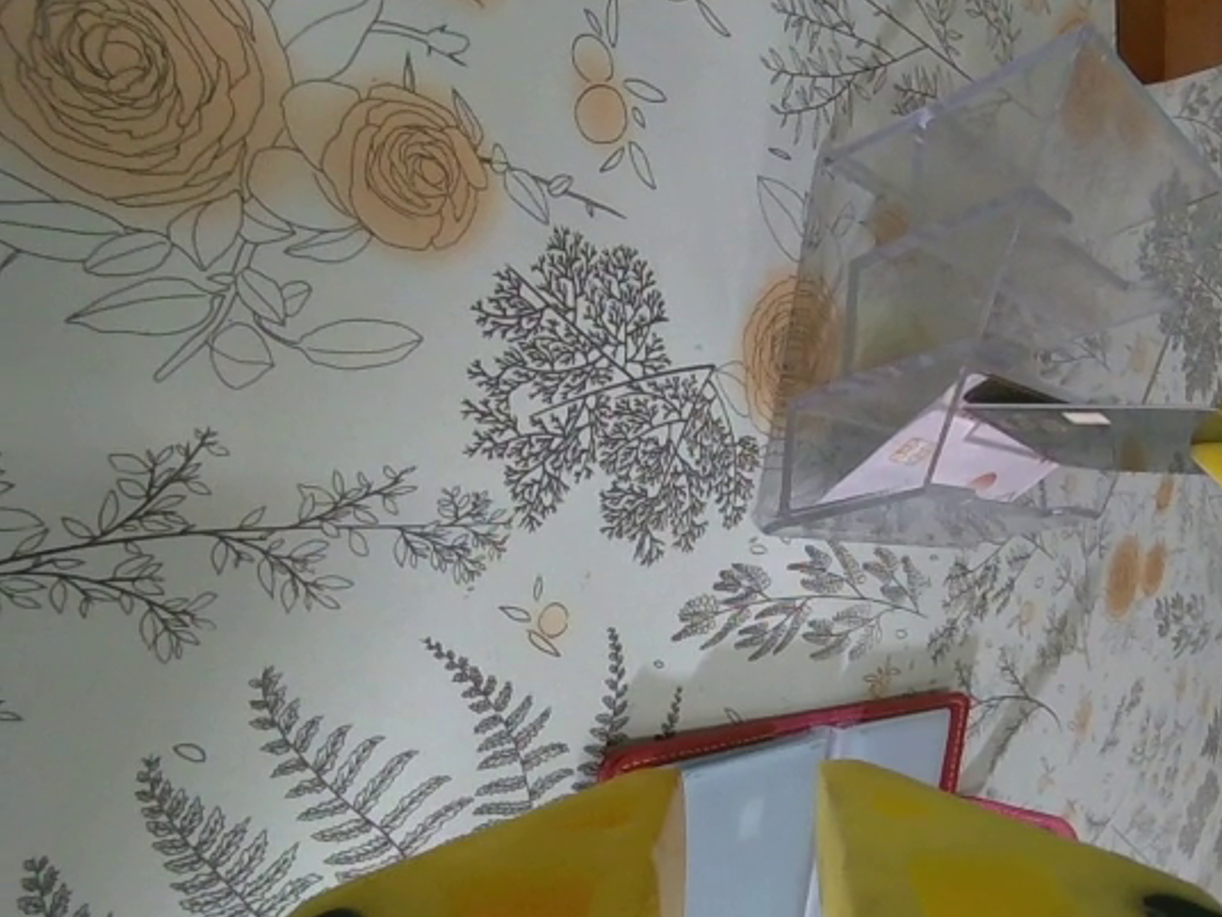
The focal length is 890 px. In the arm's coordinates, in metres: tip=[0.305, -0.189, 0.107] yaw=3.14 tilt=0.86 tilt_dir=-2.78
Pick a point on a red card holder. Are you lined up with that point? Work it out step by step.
Red card holder: pixel (901, 708)
Spot straight below the gripper: (368, 622)
Error right in the picture: about 0.163 m
Error up in the picture: about -0.072 m
Picture right, in the arm's axes = (cos(yaw), sin(yaw)) = (cos(3.14), sin(3.14)) = (-1.000, 0.002)
Picture up, in the arm's axes = (-sin(yaw), cos(yaw)) = (-0.002, -1.000)
Move = error right * picture right + error up * picture up = 0.163 * (-1.000, 0.002) + (-0.072) * (-0.002, -1.000) = (-0.163, 0.072) m
New position = tip + move = (0.305, -0.189) + (-0.163, 0.072) = (0.142, -0.117) m
Length of the move = sqrt((-0.163)^2 + 0.072^2) = 0.178 m
Lined up (within 0.02 m)? 0.178 >= 0.02, so no
